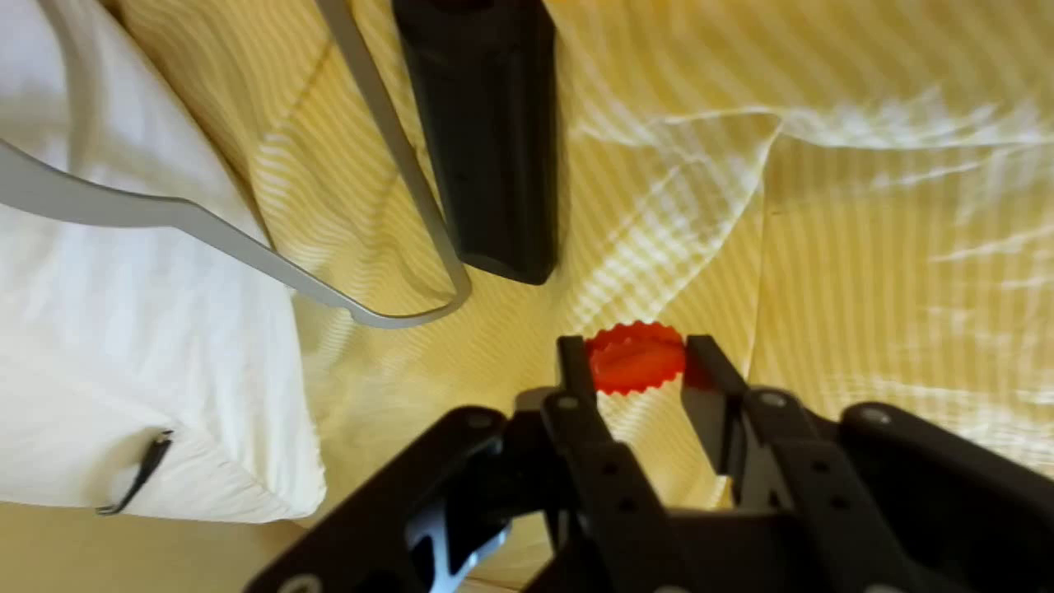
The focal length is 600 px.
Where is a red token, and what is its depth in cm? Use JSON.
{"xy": [635, 351], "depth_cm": 16.7}
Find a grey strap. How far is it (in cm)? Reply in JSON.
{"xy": [45, 192], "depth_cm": 20.4}
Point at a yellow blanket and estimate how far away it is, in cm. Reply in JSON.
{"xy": [883, 237], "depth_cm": 22.6}
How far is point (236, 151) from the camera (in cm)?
30.2
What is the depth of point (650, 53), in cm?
14.5
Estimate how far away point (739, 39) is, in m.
0.14
